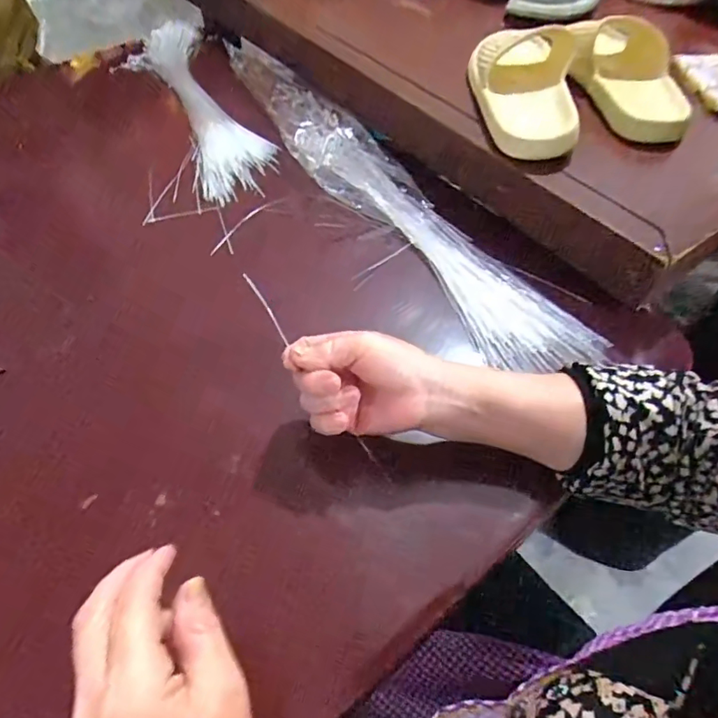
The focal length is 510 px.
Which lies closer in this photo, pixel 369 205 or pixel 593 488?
pixel 593 488

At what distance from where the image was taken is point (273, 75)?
29.22 inches

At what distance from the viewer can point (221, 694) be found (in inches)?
8.83

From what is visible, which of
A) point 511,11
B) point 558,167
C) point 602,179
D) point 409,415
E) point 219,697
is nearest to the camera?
point 219,697

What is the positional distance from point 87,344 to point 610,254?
23.35 inches

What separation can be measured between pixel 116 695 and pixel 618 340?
477 millimetres

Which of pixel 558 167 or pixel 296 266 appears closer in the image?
pixel 558 167

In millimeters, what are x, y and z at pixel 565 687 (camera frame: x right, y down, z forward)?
(99, 157, 242)

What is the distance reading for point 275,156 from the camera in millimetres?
658

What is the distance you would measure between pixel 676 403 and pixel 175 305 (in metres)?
0.534

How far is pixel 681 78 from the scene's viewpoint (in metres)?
0.596

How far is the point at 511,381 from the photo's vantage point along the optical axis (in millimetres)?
376

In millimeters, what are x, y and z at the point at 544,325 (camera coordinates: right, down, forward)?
(177, -32, 483)

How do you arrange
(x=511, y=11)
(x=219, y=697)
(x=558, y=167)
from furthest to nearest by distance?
(x=511, y=11) > (x=558, y=167) > (x=219, y=697)

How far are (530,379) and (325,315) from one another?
308 millimetres

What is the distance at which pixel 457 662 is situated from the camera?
20.65 inches

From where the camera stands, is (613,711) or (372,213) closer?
(613,711)

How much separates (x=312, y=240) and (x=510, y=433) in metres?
0.318

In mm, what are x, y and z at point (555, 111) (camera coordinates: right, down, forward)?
(256, -322, 659)

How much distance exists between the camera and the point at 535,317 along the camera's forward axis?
19.22 inches

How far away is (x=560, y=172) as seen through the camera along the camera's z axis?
50.9 cm

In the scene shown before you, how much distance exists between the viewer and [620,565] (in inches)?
43.00

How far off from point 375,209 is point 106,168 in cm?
41.5
